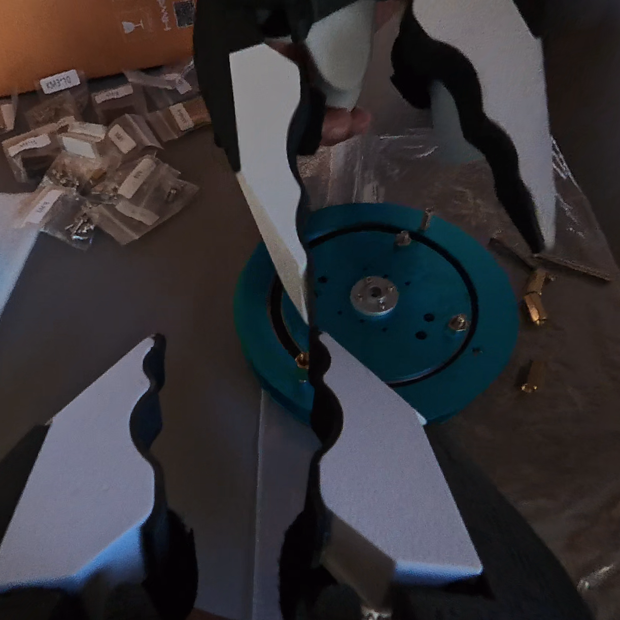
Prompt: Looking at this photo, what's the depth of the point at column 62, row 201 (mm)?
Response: 248 mm.

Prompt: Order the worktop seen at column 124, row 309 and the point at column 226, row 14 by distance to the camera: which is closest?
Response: The point at column 226, row 14.

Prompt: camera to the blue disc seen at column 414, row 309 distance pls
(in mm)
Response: 188 mm.

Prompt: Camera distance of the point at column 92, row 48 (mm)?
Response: 331 mm.

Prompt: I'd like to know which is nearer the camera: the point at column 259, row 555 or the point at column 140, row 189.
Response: The point at column 259, row 555.

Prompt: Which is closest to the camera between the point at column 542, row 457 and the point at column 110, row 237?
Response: The point at column 542, row 457.

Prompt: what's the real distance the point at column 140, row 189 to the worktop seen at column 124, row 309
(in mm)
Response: 86 mm.

